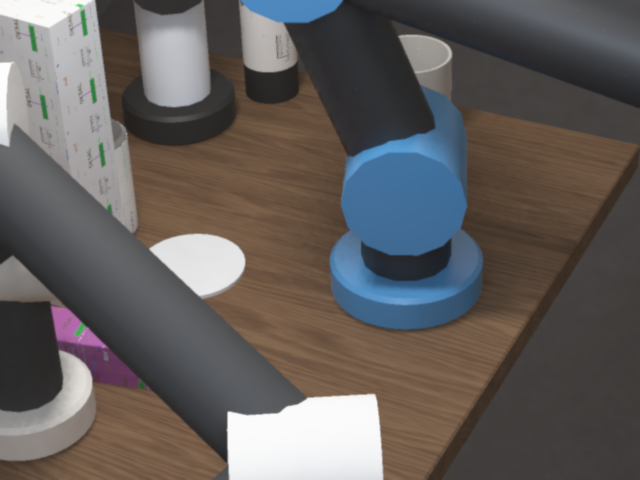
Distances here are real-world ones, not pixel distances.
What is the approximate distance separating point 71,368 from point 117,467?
0.10m

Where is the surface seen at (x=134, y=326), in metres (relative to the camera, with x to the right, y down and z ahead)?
(-0.115, 0.054, 0.942)

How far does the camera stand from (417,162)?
124.7 centimetres

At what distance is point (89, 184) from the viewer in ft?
4.27

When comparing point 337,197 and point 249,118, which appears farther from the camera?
point 249,118

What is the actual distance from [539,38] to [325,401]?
13.56 inches

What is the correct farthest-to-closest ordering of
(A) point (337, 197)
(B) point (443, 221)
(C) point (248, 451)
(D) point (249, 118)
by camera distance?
(D) point (249, 118)
(A) point (337, 197)
(B) point (443, 221)
(C) point (248, 451)

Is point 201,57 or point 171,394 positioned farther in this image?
point 201,57

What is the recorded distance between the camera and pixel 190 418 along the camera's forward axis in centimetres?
93.7

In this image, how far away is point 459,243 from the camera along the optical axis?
1383mm

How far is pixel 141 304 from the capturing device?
943 millimetres

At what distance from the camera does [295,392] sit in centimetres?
93.8

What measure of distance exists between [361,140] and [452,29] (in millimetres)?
155

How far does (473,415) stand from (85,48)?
17.35 inches

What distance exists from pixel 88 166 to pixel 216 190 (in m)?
0.26

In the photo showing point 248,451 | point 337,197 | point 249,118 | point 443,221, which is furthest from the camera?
point 249,118

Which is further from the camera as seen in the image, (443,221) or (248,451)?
(443,221)

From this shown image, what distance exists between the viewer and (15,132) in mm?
998

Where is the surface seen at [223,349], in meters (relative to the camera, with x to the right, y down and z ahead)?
(-0.059, 0.067, 0.936)

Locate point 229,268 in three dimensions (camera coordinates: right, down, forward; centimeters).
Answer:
(-8.4, 2.7, 141.6)

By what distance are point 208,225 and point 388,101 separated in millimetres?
310

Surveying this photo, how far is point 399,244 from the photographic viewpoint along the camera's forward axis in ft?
4.25

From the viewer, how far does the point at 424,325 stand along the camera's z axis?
1331 mm
